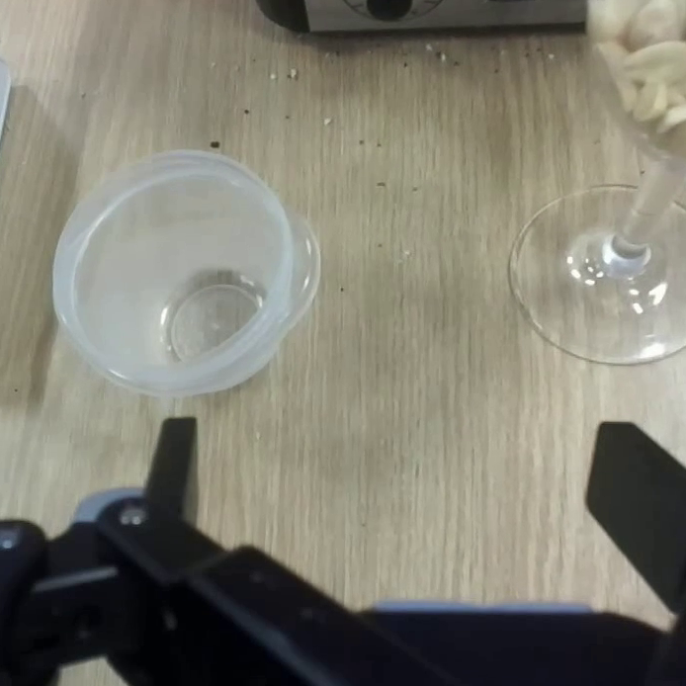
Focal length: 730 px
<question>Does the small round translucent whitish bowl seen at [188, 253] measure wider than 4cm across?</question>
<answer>yep</answer>
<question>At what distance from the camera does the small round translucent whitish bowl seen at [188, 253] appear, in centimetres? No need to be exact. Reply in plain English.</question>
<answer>Somewhere near 31cm.</answer>
